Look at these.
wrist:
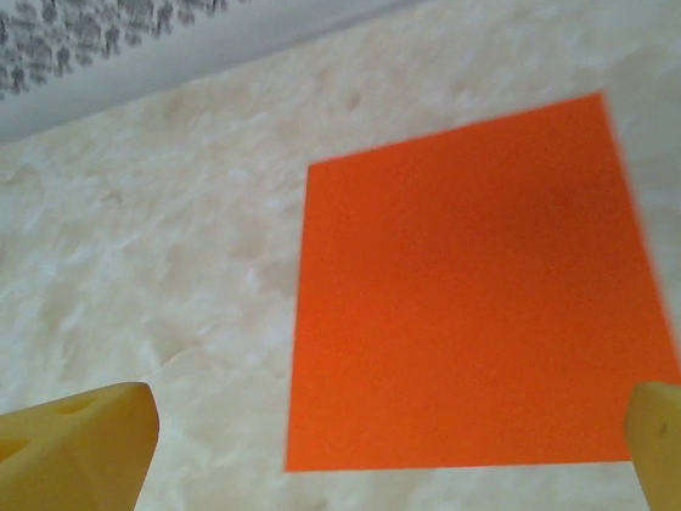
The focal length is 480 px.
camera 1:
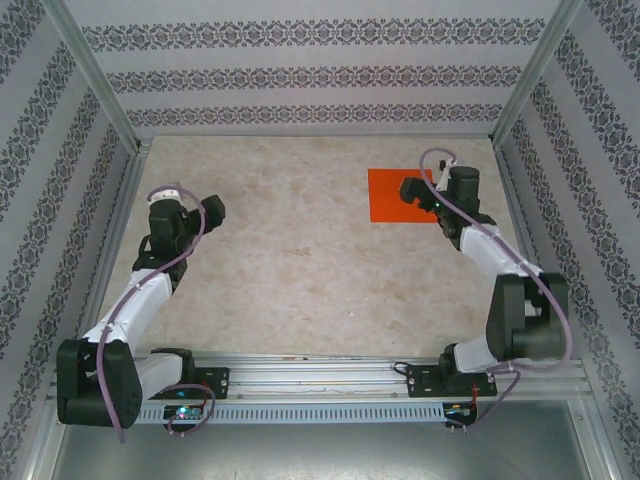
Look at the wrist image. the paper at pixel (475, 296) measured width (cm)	19.5
